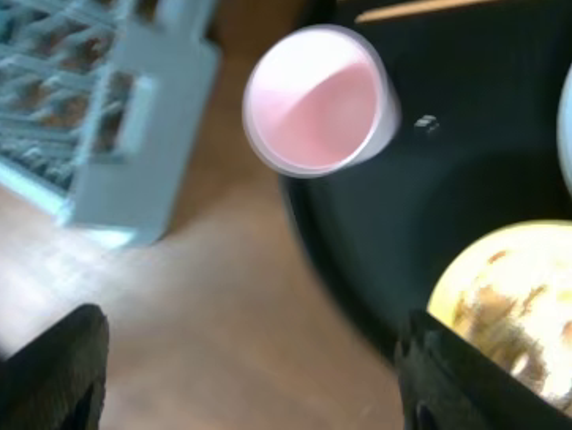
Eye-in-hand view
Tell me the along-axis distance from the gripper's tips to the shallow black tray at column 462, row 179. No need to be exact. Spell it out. eight inches
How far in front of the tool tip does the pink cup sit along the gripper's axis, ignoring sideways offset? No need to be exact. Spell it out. eight inches
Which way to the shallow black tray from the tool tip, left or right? right
